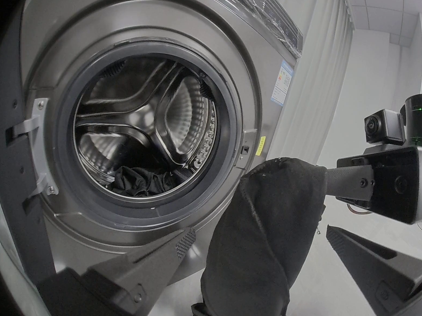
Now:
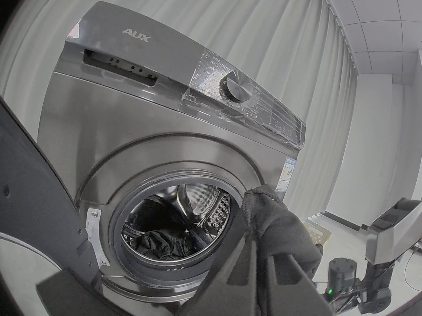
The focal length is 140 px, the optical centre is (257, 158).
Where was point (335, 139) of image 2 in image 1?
[328, 90]
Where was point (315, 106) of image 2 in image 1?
[308, 48]
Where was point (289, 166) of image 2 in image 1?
[286, 73]
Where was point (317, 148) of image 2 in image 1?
[310, 94]
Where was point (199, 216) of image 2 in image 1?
[184, 155]
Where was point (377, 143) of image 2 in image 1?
[370, 99]
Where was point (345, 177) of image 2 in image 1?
[336, 131]
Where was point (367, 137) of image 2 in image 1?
[360, 92]
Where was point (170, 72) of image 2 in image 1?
out of view
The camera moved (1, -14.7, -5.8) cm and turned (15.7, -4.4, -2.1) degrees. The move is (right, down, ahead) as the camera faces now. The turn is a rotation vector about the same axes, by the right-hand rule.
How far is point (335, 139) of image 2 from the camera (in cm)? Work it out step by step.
Same point in image 1: (328, 90)
Lens distortion: too large to triangulate
Depth by eye ~ 181.6 cm
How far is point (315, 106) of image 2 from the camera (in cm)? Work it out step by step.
Same point in image 1: (308, 48)
Lens distortion: too large to triangulate
Depth by eye ~ 123.1 cm
